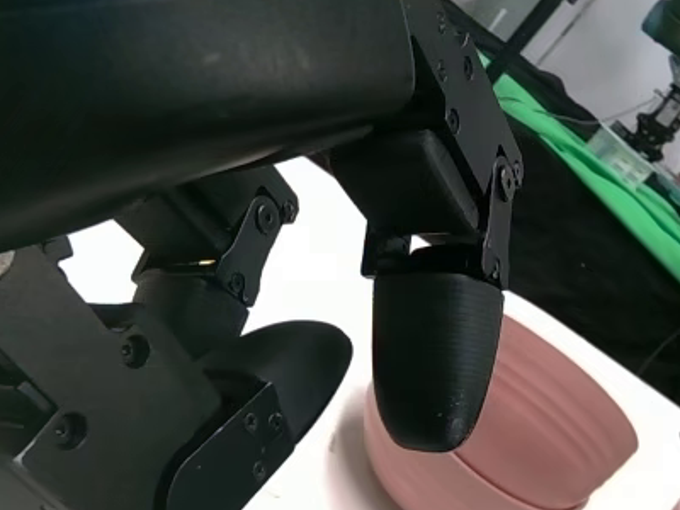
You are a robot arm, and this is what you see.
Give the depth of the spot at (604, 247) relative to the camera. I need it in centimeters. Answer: 97.3 centimeters
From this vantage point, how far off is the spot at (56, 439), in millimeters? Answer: 82 millimeters
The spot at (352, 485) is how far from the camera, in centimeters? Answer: 30.2 centimeters
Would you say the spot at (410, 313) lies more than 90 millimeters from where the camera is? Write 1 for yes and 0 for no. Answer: 1
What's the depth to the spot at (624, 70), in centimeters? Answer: 199.6 centimeters
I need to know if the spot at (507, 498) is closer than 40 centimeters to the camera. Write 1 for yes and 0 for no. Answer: 1
